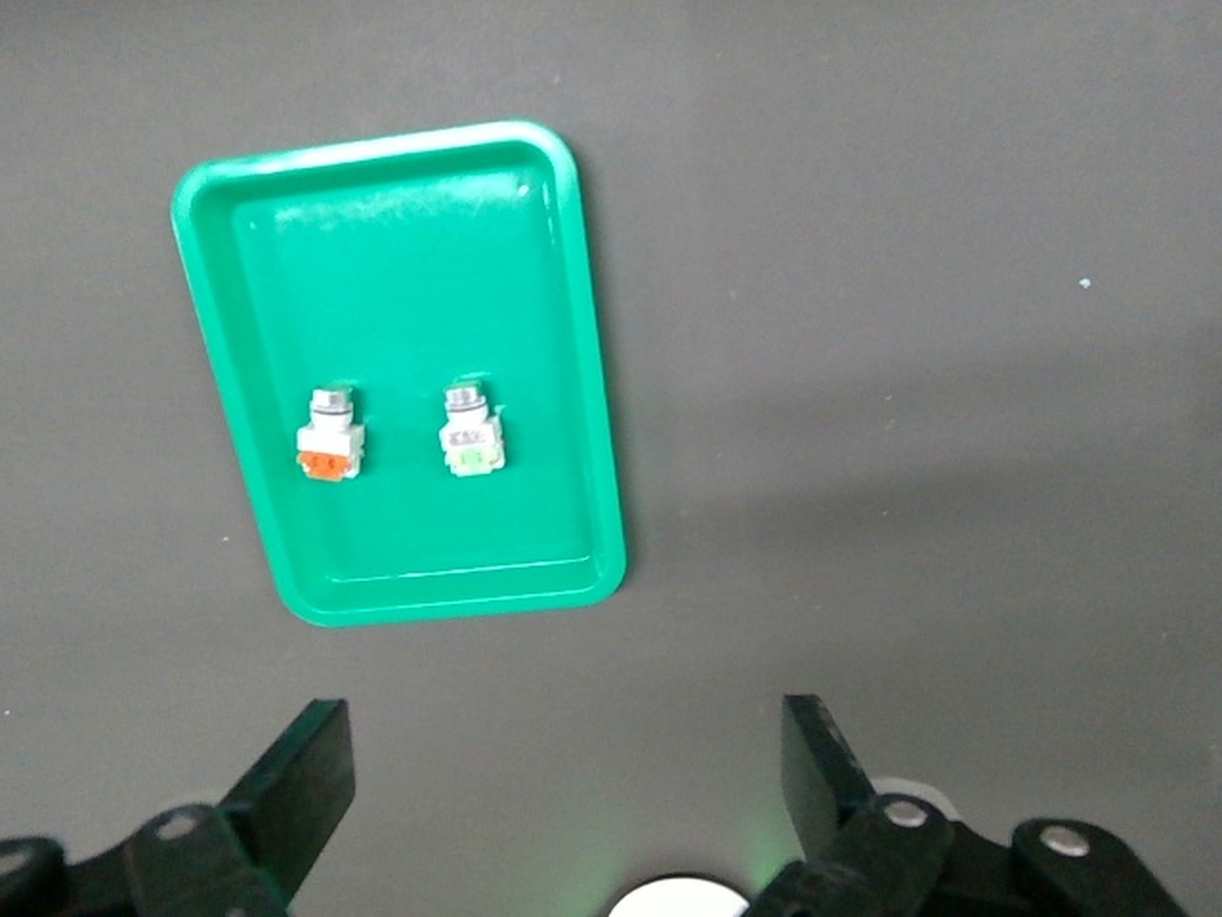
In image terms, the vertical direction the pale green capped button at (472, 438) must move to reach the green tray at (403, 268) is up.
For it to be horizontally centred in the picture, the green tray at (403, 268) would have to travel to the right.
